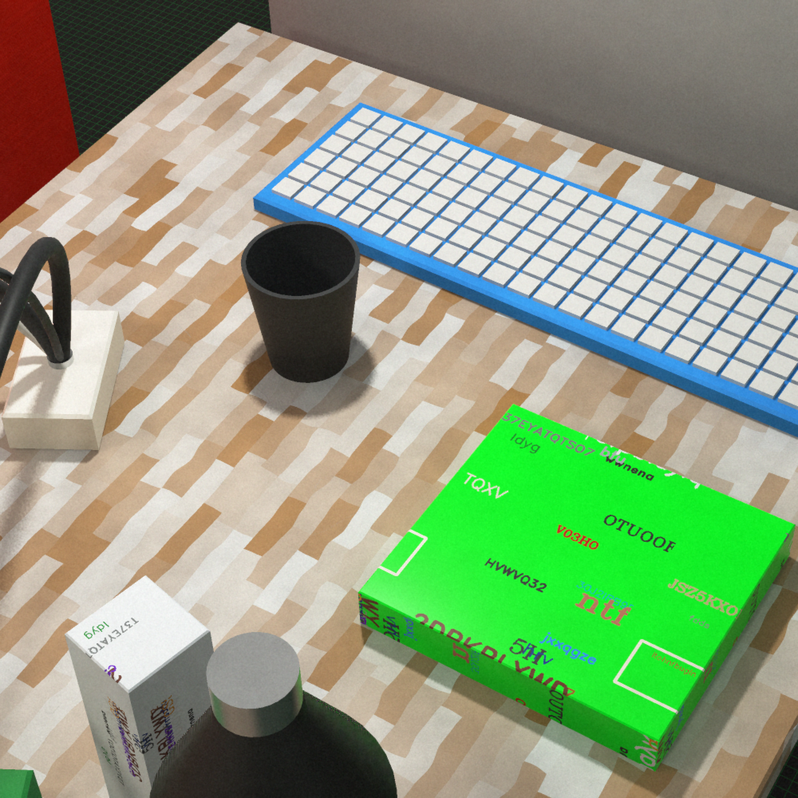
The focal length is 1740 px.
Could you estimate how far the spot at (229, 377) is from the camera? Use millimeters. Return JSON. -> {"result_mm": 1093}
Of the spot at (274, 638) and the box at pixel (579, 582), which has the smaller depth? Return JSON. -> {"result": "spot at (274, 638)"}
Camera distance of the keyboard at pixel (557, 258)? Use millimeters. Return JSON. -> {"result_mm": 1139}
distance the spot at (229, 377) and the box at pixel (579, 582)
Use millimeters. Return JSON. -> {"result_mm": 282}
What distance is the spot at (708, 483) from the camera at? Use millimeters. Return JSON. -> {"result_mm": 1020}
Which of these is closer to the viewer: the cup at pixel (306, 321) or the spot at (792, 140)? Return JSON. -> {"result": "cup at pixel (306, 321)"}
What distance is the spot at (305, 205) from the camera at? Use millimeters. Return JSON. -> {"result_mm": 1188}
